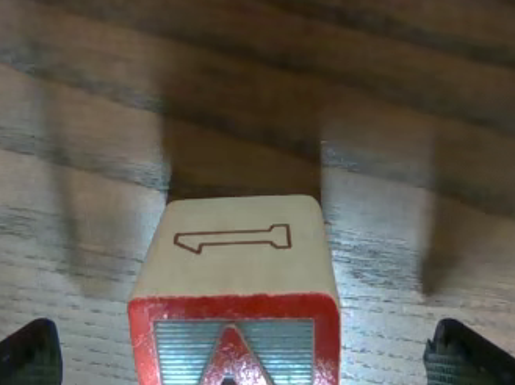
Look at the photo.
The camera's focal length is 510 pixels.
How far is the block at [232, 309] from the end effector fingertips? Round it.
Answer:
about 3cm
